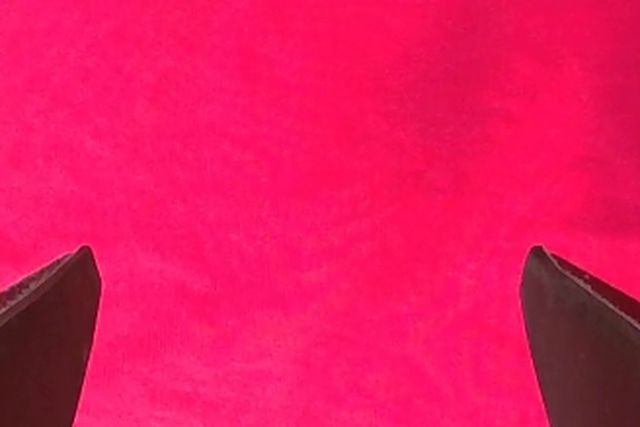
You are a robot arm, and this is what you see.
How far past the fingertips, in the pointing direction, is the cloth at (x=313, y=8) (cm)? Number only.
7.8

